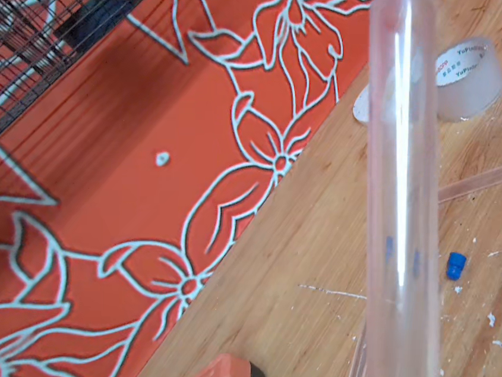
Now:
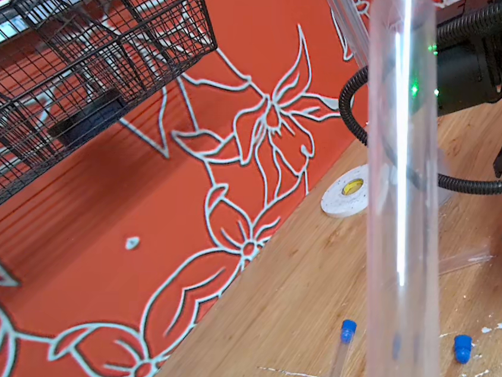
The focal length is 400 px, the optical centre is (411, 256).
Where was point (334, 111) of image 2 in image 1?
[362, 2]
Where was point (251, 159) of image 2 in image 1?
[276, 62]
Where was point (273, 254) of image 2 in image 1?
[306, 169]
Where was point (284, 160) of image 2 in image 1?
[311, 63]
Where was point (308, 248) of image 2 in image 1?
[341, 160]
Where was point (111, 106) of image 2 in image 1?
out of view
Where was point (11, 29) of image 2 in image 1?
out of view
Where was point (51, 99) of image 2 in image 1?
out of view
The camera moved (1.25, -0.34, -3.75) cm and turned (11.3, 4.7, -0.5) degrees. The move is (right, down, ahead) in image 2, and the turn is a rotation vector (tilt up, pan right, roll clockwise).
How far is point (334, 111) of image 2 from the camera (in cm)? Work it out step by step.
Match in image 1: (362, 2)
Lens distortion: small, but non-square pixels can throw off triangulation
Estimated depth ~ 84.3 cm
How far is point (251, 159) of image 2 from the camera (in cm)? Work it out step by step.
Match in image 1: (276, 62)
Lens distortion: small, but non-square pixels can throw off triangulation
Estimated depth ~ 70.2 cm
